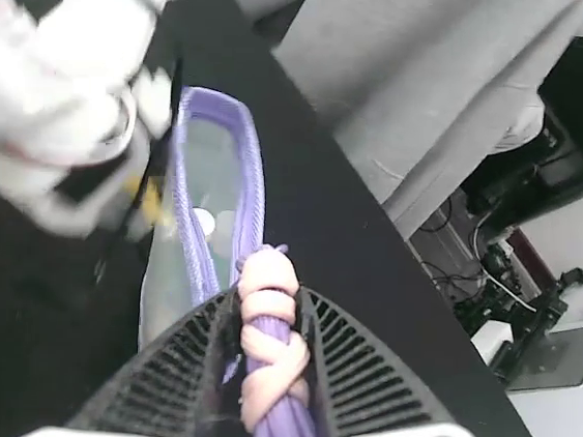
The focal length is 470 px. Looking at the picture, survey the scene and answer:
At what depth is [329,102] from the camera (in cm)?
64.4

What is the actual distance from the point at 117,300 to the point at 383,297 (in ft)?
0.853

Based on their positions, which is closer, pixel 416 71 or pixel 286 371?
pixel 286 371

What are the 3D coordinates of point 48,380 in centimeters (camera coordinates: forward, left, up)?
(32.1, 16.5, -11.0)

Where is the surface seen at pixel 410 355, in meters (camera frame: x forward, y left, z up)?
(0.472, -0.120, -0.138)

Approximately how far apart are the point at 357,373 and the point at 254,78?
0.462 metres

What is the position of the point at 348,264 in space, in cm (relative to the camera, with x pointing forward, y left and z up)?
(48.0, -5.8, -4.7)

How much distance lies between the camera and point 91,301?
35.2 centimetres

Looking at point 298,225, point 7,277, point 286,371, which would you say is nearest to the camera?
point 286,371

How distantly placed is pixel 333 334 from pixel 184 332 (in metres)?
0.034

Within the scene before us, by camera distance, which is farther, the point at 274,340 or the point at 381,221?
the point at 381,221

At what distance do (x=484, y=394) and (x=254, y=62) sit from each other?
43.8cm

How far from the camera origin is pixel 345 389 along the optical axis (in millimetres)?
92

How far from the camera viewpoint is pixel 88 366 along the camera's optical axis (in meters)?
0.336

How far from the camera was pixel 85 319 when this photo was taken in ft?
1.134

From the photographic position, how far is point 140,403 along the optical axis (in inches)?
3.43

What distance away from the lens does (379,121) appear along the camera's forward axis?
2.089 ft

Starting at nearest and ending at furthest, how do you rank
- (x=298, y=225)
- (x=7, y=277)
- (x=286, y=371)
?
(x=286, y=371) → (x=7, y=277) → (x=298, y=225)

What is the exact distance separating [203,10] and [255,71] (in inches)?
3.37

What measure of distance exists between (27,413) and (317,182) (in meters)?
0.324

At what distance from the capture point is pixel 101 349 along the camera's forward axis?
34.4 centimetres

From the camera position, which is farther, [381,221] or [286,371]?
[381,221]

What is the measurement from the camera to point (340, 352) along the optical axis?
0.103 metres
